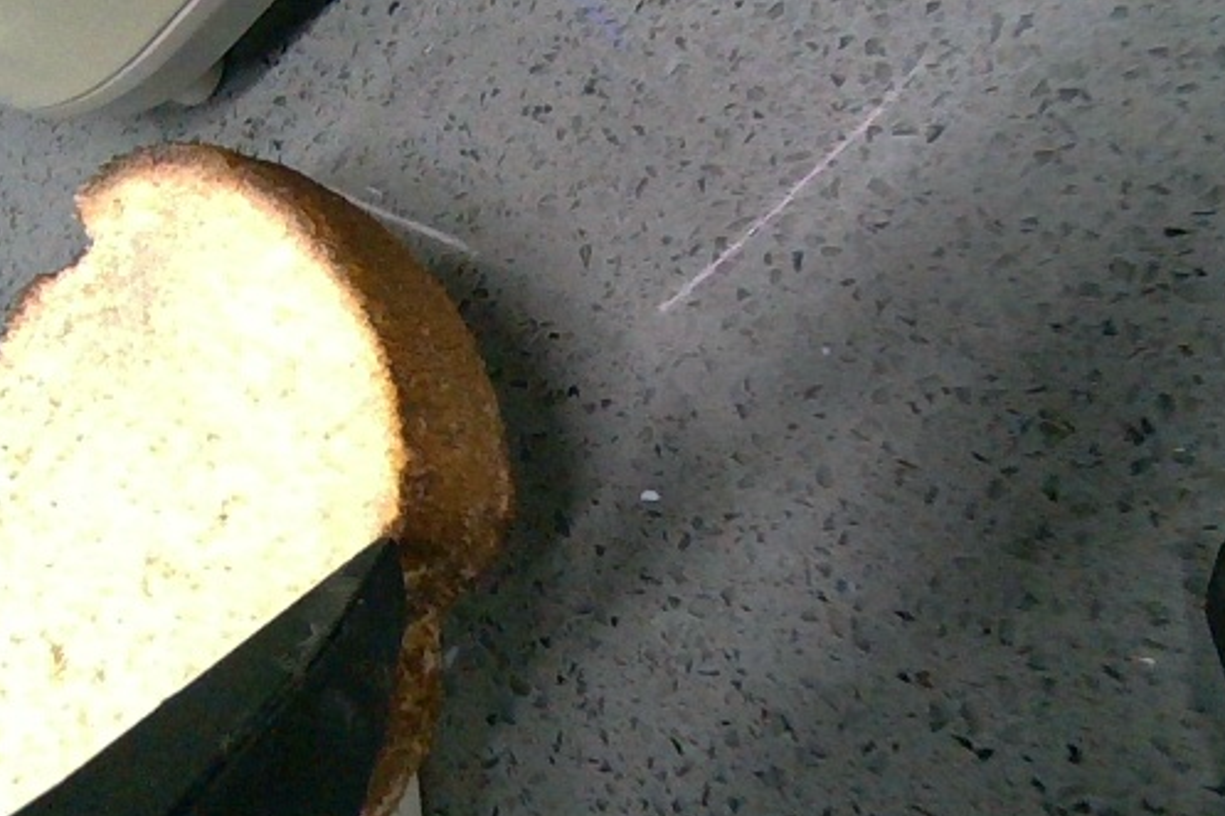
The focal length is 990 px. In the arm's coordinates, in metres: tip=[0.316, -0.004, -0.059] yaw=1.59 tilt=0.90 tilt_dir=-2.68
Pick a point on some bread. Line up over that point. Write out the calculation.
Bread: at (242, 393)
Spot straight below the gripper: (874, 573)
Offset right in the image ≈ -0.072 m
Offset up in the image ≈ 0.022 m
Image right, in the arm's axes = (cos(yaw), sin(yaw)) = (cos(1.59), sin(1.59)) = (-0.019, 1.000)
Image up, in the arm's axes = (-sin(yaw), cos(yaw)) = (-1.000, -0.019)
Move = offset right × image right + offset up × image up = -0.072 × (-0.019, 1.000) + 0.022 × (-1.000, -0.019) = (-0.021, -0.072) m
Target = tip + move = (0.316, -0.004) + (-0.021, -0.072) = (0.295, -0.076) m
Length of the move = √((-0.021)² + (-0.072)²) = 0.075 m
Already lined up (within 0.02 m)? 0.075 ≥ 0.02, so no
